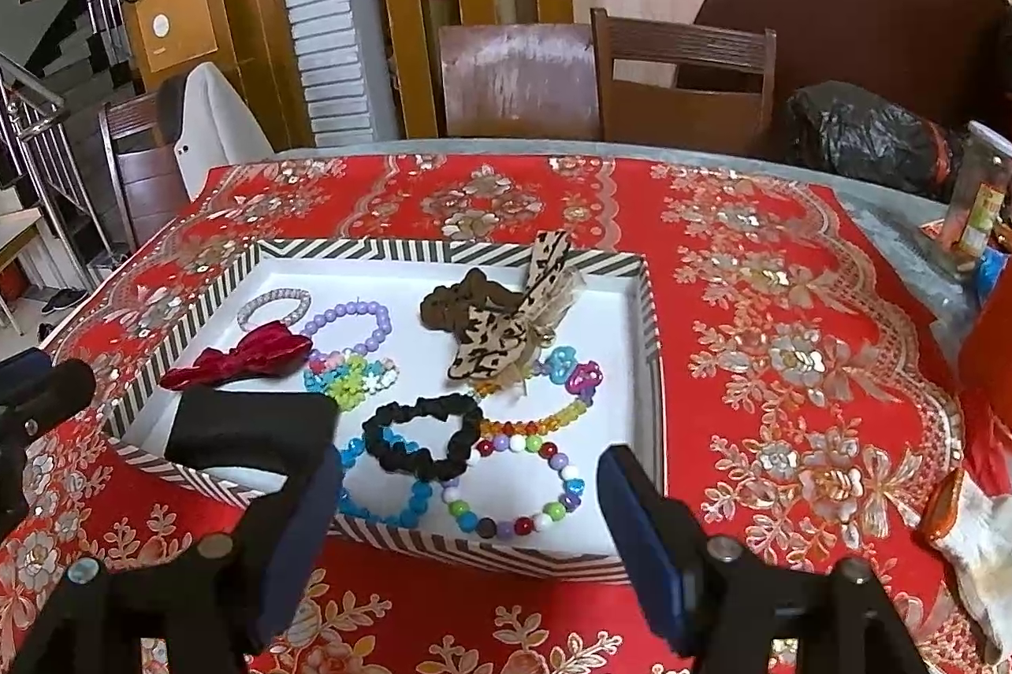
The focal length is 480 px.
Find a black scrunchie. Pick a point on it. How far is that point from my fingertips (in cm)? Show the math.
Where the fingertips would meet: pixel (468, 459), depth ~ 12.9 cm
Black scrunchie: pixel (418, 464), depth ~ 25.0 cm
Ahead = object depth - fingertip depth = 25.0 - 12.9 = 12.1 cm
Right of the fingertips ~ -2.6 cm
Down from the fingertips ~ 3.7 cm
Distance = sqrt(ahead**2 + right**2 + down**2) = sqrt(12.1**2 + (-2.6)**2 + 3.7**2) = 12.9 cm
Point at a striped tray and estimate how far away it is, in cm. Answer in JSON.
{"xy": [462, 549], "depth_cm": 19.2}
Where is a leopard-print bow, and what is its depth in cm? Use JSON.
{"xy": [496, 346], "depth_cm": 27.9}
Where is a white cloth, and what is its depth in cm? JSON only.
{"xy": [221, 134], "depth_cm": 89.1}
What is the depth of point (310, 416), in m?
0.261
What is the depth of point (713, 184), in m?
0.490
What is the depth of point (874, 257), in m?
0.356
